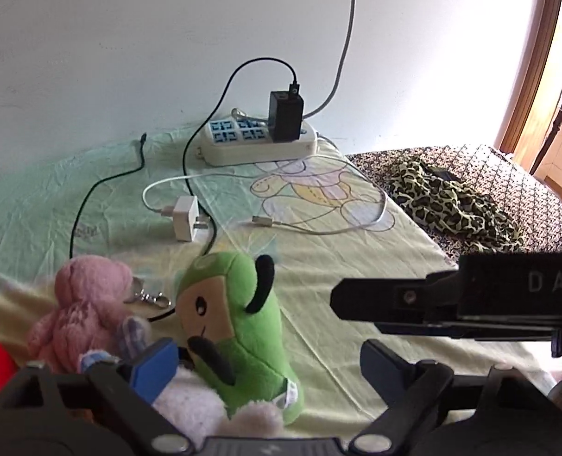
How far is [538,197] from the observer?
788 mm

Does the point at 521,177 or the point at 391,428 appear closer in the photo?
the point at 391,428

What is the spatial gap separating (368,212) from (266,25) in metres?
0.361

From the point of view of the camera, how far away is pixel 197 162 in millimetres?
471

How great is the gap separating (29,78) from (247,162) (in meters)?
0.364

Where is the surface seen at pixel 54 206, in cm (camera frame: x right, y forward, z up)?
(-29.7, 38.3, 3.5)

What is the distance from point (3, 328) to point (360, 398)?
324 mm

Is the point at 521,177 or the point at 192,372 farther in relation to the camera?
the point at 521,177

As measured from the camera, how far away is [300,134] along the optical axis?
0.469 meters

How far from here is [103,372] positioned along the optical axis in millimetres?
82

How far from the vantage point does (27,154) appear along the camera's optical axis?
0.439 meters

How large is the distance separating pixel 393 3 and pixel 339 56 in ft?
0.584

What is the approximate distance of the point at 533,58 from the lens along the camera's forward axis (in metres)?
0.835

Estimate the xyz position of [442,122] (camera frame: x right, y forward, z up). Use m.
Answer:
(0.453, 0.864, 0.305)

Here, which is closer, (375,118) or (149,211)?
(149,211)

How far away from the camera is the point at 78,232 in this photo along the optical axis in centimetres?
34.9

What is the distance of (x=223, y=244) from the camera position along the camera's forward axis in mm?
350

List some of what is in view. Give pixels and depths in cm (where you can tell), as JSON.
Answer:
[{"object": "black charger", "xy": [284, 114], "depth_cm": 43.3}, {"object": "pale green sheet", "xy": [331, 276]}, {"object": "spotted cloth", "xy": [452, 200], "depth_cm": 60.9}, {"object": "white power strip", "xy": [257, 141], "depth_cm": 46.4}, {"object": "fluffy white plush toy", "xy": [193, 409], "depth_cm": 15.1}, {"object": "pink plush toy", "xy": [85, 312], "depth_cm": 22.1}]
